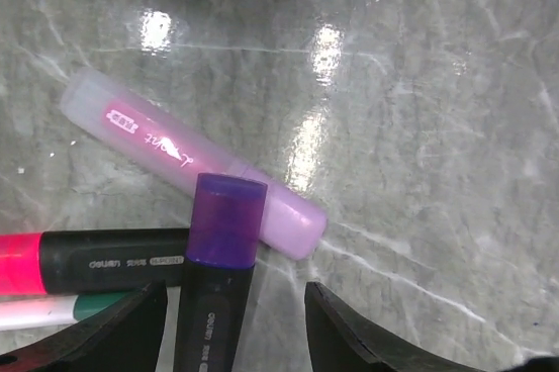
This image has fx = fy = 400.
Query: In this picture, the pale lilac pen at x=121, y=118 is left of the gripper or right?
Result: Left.
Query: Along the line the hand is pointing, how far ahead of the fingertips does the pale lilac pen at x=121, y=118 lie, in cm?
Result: I'd say 5.5 cm.
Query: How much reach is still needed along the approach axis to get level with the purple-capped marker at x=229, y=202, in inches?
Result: That'd be 0.8 in.
